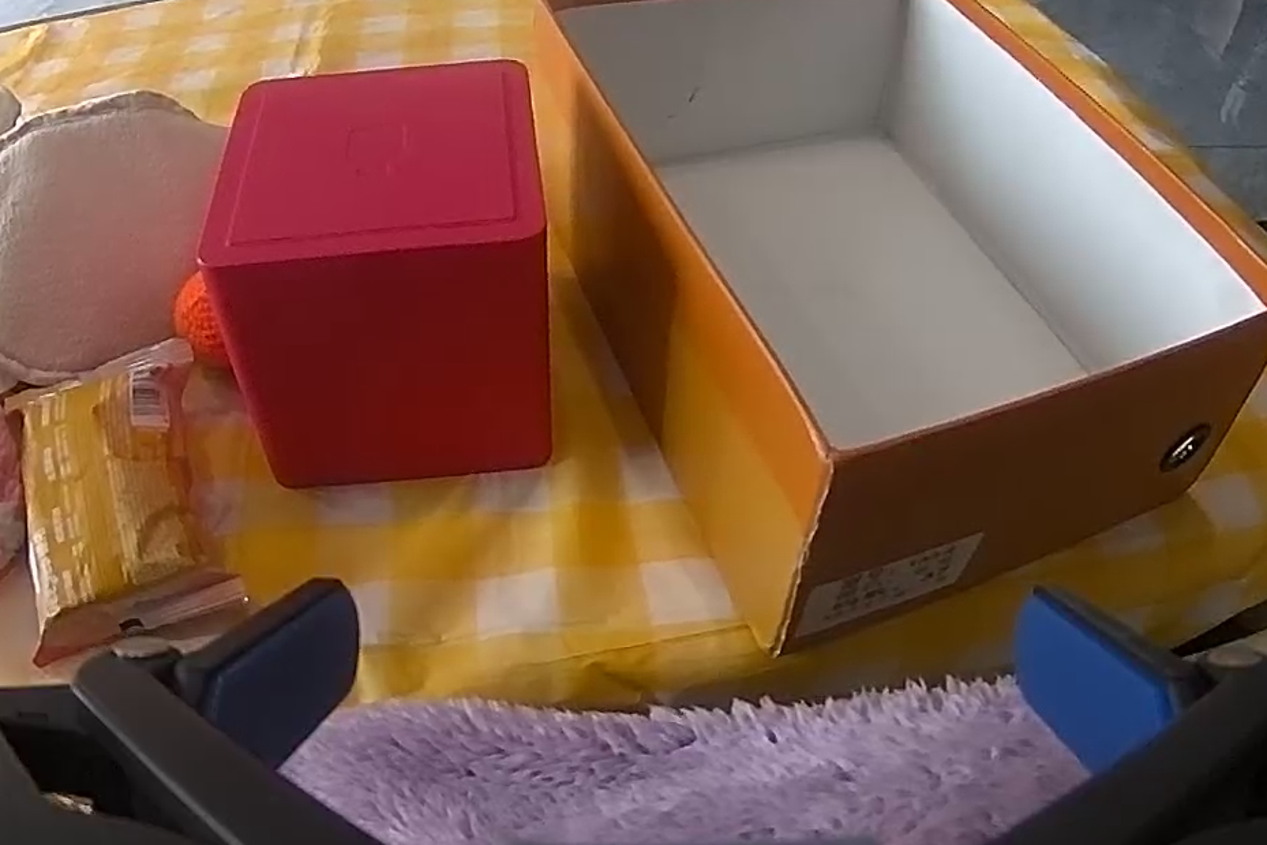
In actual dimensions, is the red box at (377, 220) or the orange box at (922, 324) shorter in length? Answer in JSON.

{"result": "red box"}

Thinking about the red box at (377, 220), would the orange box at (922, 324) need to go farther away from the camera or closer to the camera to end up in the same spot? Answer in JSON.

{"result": "closer"}

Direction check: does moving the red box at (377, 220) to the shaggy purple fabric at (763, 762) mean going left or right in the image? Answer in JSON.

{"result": "right"}

